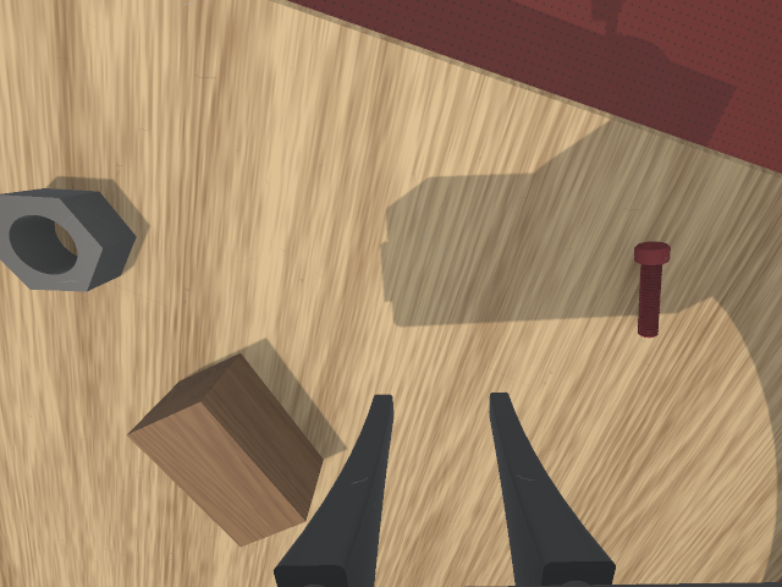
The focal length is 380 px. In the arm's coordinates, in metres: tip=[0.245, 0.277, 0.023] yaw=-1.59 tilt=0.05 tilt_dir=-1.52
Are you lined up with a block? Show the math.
Block: at (232, 450)
Going straight down, the gripper lands at: (433, 324)
Error right in the image ≈ -0.077 m
Error up in the image ≈ -0.032 m
Image right, in the arm's axes = (cos(yaw), sin(yaw)) = (cos(-1.59), sin(-1.59)) = (-0.019, -1.000)
Image up, in the arm's axes = (-sin(yaw), cos(yaw)) = (1.000, -0.019)
Move = error right × image right + error up × image up = -0.077 × (-0.019, -1.000) + (-0.032) × (1.000, -0.019) = (-0.031, 0.078) m
Target = tip + move = (0.245, 0.277) + (-0.031, 0.078) = (0.214, 0.355) m
Length of the move = √((-0.031)² + 0.078²) = 0.084 m
Lined up (within 0.02 m)? 0.084 ≥ 0.02, so no
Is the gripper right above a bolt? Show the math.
Bolt: at (650, 284)
Going straight down, the gripper lands at: (433, 324)
Error right in the image ≈ 0.086 m
Error up in the image ≈ 0.019 m
Image right, in the arm's axes = (cos(yaw), sin(yaw)) = (cos(-1.59), sin(-1.59)) = (-0.019, -1.000)
Image up, in the arm's axes = (-sin(yaw), cos(yaw)) = (1.000, -0.019)
Move = error right × image right + error up × image up = 0.086 × (-0.019, -1.000) + 0.019 × (1.000, -0.019) = (0.017, -0.086) m
Target = tip + move = (0.245, 0.277) + (0.017, -0.086) = (0.262, 0.191) m
Length of the move = √(0.017² + (-0.086)²) = 0.088 m
Lined up (within 0.02 m)? 0.088 ≥ 0.02, so no
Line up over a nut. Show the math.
Nut: at (43, 247)
Going straight down, the gripper lands at: (433, 324)
Error right in the image ≈ -0.139 m
Error up in the image ≈ 0.041 m
Image right, in the arm's axes = (cos(yaw), sin(yaw)) = (cos(-1.59), sin(-1.59)) = (-0.019, -1.000)
Image up, in the arm's axes = (-sin(yaw), cos(yaw)) = (1.000, -0.019)
Move = error right × image right + error up × image up = -0.139 × (-0.019, -1.000) + 0.041 × (1.000, -0.019) = (0.044, 0.138) m
Target = tip + move = (0.245, 0.277) + (0.044, 0.138) = (0.289, 0.415) m
Length of the move = √(0.044² + 0.138²) = 0.145 m
Lined up already (within 0.02 m)? 0.145 ≥ 0.02, so no
